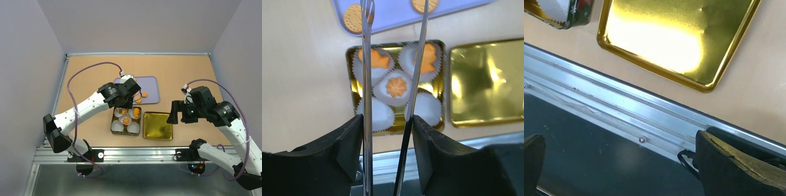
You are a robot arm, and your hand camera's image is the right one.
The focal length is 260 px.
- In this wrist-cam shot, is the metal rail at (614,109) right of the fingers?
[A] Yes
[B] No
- B
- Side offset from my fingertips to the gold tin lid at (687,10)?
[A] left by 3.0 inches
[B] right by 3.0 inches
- B
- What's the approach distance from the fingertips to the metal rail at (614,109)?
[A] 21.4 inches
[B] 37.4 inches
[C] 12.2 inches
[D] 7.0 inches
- D
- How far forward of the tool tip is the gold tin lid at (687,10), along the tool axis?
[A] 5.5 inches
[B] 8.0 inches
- B
